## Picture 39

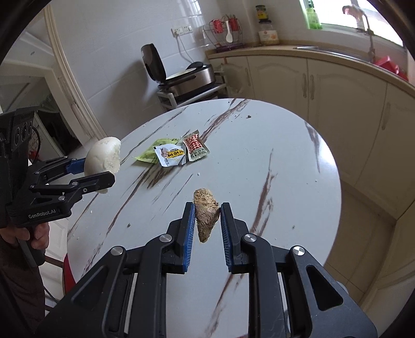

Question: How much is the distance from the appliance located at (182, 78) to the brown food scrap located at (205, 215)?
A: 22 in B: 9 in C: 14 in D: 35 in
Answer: D

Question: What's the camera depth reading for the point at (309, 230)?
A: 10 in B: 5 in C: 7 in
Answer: B

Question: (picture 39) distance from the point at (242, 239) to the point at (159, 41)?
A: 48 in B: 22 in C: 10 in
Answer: A

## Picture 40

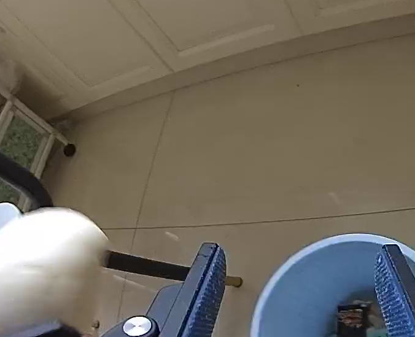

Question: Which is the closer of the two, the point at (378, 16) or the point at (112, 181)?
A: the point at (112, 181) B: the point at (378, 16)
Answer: B

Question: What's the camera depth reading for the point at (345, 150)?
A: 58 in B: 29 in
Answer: B

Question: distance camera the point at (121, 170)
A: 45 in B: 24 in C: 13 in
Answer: A

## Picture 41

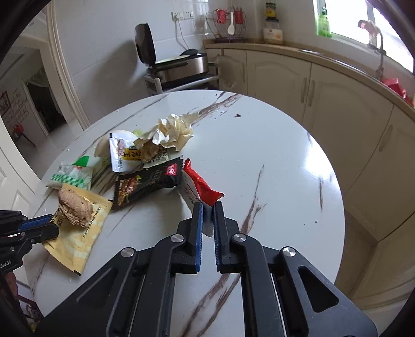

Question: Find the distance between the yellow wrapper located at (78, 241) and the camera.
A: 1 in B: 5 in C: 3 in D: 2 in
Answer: B

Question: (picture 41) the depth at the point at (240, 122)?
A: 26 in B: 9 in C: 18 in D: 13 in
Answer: B

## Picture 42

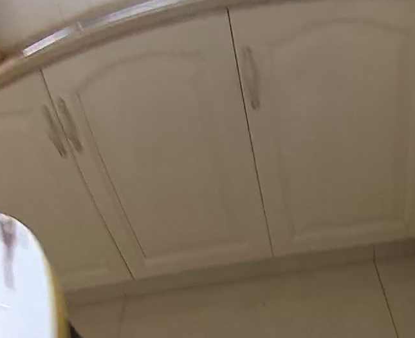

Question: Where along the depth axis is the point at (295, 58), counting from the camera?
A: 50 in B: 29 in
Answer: B

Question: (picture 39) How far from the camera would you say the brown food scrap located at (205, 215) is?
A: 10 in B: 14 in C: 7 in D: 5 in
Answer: D

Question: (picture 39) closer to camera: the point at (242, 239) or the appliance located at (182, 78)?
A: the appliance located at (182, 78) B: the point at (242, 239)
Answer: B

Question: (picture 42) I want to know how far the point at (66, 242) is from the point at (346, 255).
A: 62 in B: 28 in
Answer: B

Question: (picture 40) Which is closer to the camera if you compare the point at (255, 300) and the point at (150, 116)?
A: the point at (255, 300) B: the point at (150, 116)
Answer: A

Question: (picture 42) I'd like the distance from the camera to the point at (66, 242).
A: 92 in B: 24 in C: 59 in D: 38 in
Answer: D

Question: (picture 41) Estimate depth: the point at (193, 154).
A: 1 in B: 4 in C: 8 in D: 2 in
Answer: C

